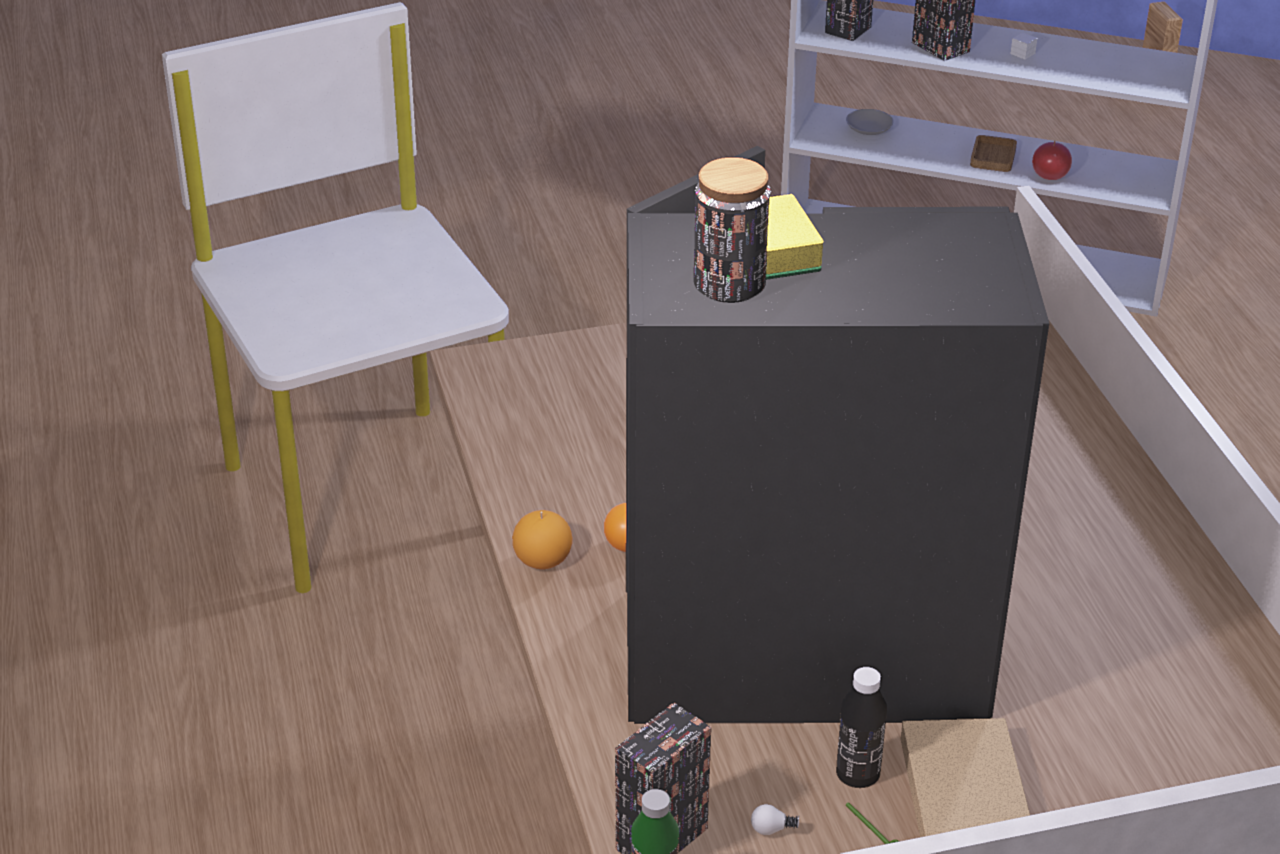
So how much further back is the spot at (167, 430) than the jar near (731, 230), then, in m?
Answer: 1.85 metres
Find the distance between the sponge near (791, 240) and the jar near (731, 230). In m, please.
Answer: 0.11 metres
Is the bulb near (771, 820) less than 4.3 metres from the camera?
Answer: Yes
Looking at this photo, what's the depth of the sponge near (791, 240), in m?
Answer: 2.37 metres
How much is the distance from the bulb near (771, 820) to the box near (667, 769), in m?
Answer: 0.18 metres
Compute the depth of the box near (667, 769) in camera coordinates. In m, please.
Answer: 2.39 metres
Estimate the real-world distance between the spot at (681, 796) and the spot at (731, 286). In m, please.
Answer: 0.58 metres
